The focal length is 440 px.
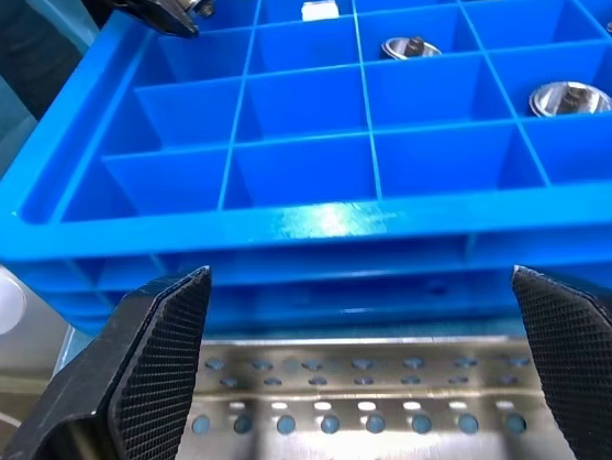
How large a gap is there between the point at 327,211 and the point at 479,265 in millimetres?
47

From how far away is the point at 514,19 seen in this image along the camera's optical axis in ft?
0.734

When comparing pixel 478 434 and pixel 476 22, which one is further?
pixel 476 22

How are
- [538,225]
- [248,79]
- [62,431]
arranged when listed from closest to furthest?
[62,431] < [538,225] < [248,79]

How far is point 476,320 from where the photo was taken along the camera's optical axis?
153 mm

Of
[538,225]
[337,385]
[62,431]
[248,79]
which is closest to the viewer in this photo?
[62,431]

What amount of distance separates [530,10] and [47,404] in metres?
0.262

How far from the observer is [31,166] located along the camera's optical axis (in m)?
0.152

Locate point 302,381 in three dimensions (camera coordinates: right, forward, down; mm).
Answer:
(-1, 142, 50)

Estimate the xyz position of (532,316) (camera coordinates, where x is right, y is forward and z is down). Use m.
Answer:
(0.050, 0.094, 0.019)

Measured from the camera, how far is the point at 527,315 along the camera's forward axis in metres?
0.095

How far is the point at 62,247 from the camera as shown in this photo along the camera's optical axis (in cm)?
12.1

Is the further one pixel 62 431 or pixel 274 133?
pixel 274 133

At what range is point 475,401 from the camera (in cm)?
13.7

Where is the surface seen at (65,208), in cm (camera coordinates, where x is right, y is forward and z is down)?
(-8.6, 15.3, -0.8)

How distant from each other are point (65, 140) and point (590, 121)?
0.649 ft

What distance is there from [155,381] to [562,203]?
10.3cm

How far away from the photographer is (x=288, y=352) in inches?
5.16

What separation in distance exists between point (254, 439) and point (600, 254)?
11.8cm

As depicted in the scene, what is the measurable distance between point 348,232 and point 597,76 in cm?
16.6

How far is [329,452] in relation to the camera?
132mm

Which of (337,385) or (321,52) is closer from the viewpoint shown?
(337,385)

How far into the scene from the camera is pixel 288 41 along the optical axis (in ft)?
0.769
